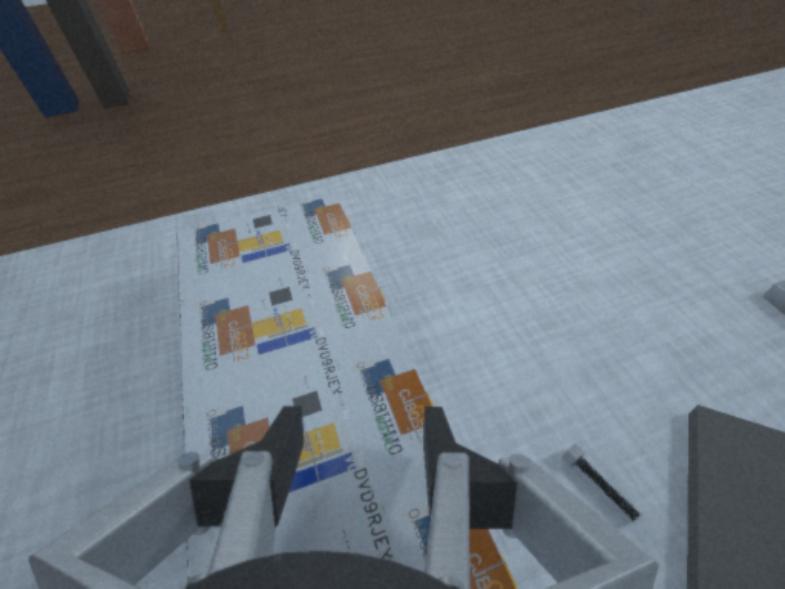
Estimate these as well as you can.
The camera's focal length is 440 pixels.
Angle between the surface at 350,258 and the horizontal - 0 degrees
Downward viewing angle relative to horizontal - 48 degrees
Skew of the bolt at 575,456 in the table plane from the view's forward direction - 33 degrees
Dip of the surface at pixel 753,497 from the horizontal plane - 0 degrees
